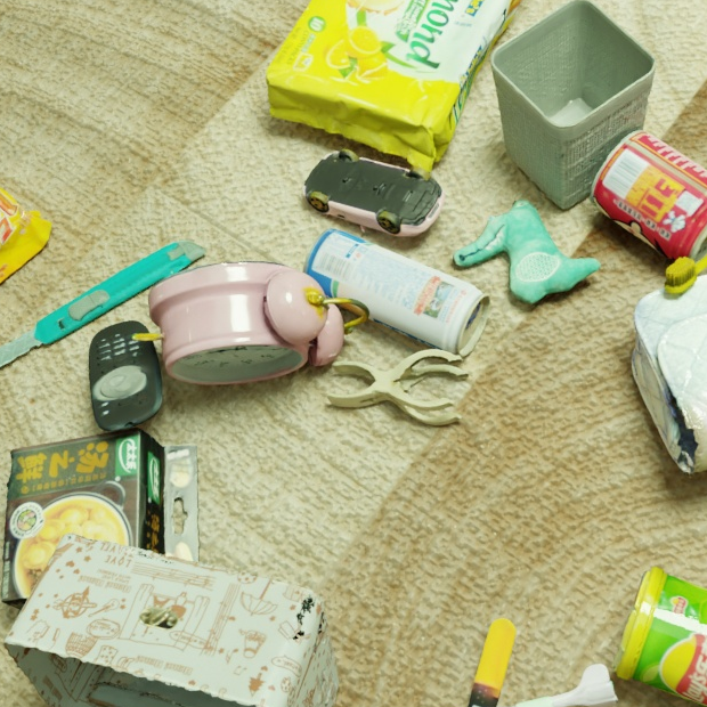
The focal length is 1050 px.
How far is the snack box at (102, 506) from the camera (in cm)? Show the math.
Endpoints: (4, 516), (198, 516)
Physical size ≈ 13.7 cm
Size in the image = 198 - 4 = 194 px
Depth = focal length × physical size / size in the image = 1050 × 13.7 / 194 = 74.1 cm
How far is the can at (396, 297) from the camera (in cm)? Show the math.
Endpoints: (309, 256), (480, 327)
Physical size ≈ 13.7 cm
Size in the image = √((480 - 309)² + (327 - 256)²) = 185 px
Depth = focal length × physical size / size in the image = 1050 × 13.7 / 185 = 77.8 cm
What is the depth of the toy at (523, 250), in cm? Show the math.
Endpoints: (490, 216), (573, 287)
Physical size ≈ 8.2 cm
Size in the image = √((573 - 490)² + (287 - 216)²) = 109 px
Depth = focal length × physical size / size in the image = 1050 × 8.2 / 109 = 79.0 cm
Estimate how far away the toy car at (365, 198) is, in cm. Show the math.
Endpoints: (310, 173), (440, 213)
Physical size ≈ 10.7 cm
Size in the image = √((440 - 310)² + (213 - 173)²) = 136 px
Depth = focal length × physical size / size in the image = 1050 × 10.7 / 136 = 82.6 cm
